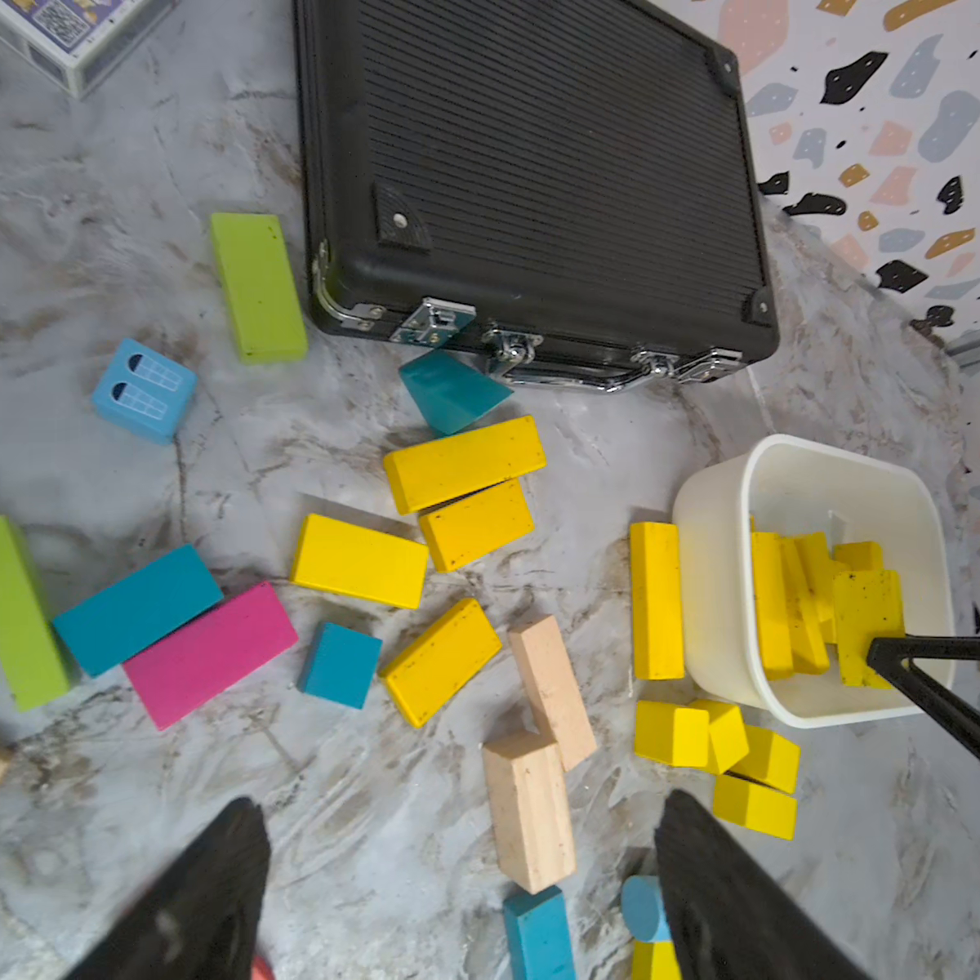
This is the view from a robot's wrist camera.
If the yellow building block seen at 437,471 tows the small yellow wooden cube seen at 671,726 behind it, which way is the pair heading in the image, right or left?
left
Which should a helper touch first if told to work through the objects from left to right in this photo, the small yellow wooden cube seen at 671,726 or the yellow building block seen at 437,471?
the yellow building block
